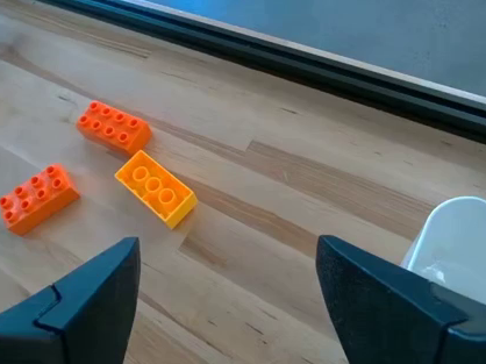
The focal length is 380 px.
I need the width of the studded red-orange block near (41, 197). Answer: 35 mm
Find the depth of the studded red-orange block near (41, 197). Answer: 323 mm
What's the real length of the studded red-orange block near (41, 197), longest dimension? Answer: 65 mm
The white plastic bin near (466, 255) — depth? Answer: 227 mm
